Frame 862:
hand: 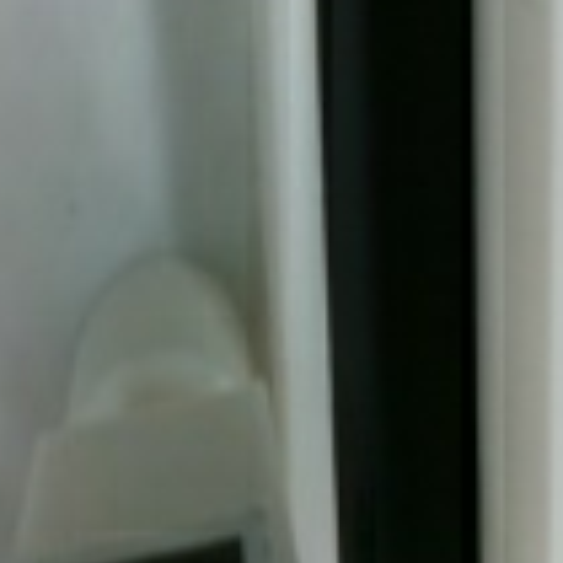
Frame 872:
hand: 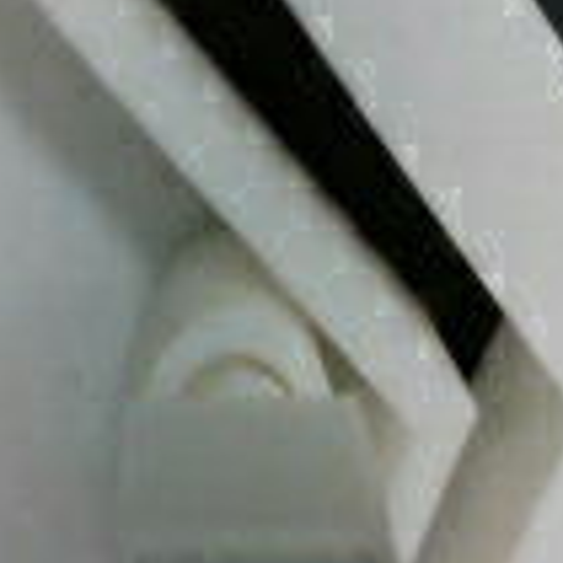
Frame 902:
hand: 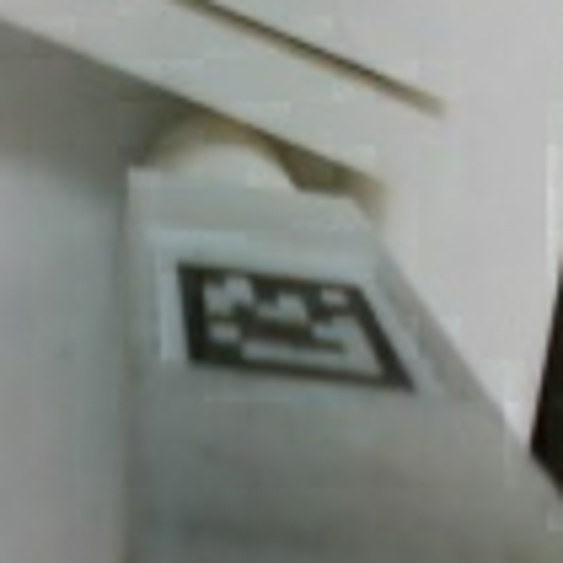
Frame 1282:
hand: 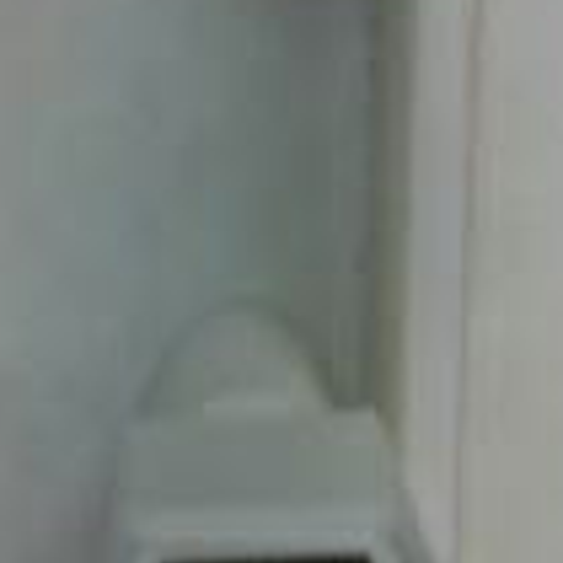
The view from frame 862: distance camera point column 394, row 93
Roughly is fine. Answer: 6 inches
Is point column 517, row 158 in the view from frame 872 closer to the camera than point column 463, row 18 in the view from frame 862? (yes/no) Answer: Yes
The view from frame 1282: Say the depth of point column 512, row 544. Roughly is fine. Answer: 4 inches
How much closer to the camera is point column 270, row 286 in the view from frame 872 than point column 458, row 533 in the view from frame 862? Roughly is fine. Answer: 1 inch
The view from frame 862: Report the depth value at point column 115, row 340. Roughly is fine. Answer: 5 inches
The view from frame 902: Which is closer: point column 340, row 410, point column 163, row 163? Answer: Point column 340, row 410
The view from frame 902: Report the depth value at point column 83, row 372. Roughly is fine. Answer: 6 inches
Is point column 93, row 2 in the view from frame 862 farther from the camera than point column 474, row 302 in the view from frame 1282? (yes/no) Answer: Yes
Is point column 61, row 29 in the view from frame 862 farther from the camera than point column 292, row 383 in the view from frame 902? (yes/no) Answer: Yes
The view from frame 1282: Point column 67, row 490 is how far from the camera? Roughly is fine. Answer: 5 inches
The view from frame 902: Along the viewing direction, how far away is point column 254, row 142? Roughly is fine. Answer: 5 inches
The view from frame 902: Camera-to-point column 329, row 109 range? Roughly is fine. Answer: 5 inches
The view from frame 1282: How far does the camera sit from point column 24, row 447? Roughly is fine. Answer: 5 inches
